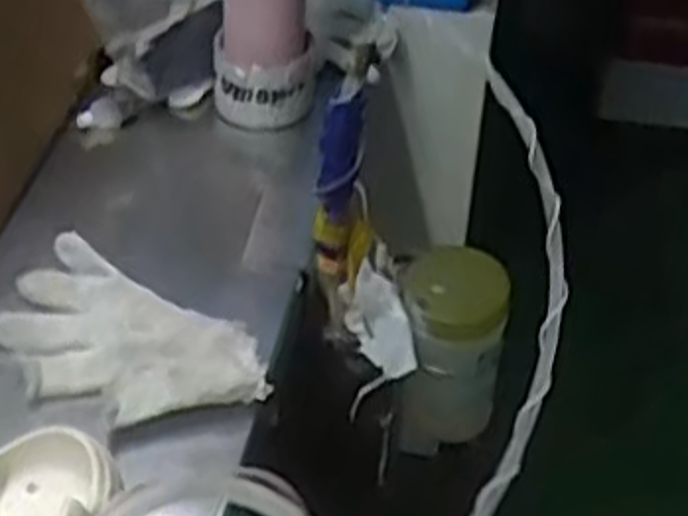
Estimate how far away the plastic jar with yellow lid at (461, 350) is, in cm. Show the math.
Edges: (455, 245), (455, 444)
Actual span ≈ 14.8 cm
Apparent span = 444 - 245 = 199 px
Focal length ≈ 1150 px
Depth = focal length · actual span / apparent span = 1150 · 14.8 / 199 = 85.5 cm
